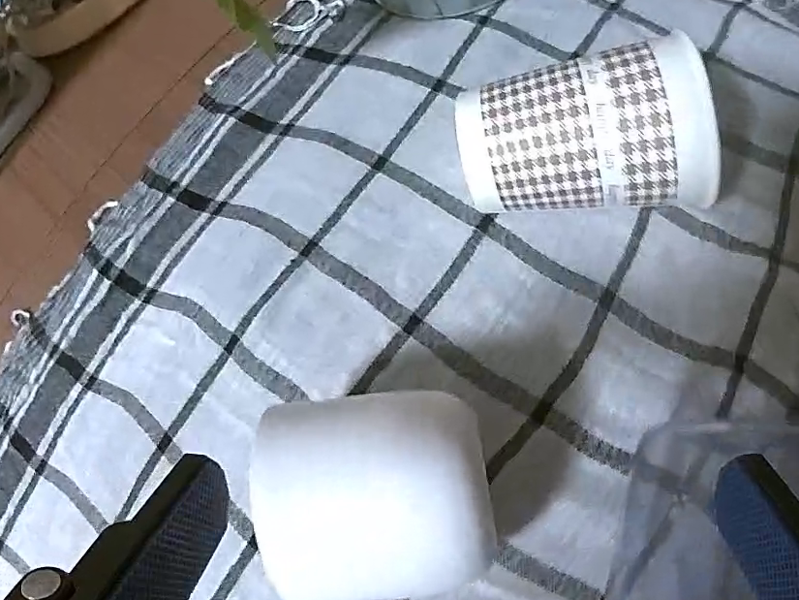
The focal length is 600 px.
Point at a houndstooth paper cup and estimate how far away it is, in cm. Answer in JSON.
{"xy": [615, 128], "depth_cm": 20.0}
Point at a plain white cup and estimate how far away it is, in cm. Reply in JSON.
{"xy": [368, 490], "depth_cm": 15.2}
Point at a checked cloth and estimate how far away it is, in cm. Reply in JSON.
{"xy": [303, 246], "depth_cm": 25.8}
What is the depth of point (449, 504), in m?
0.153
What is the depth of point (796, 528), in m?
0.080
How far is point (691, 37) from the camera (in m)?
0.286
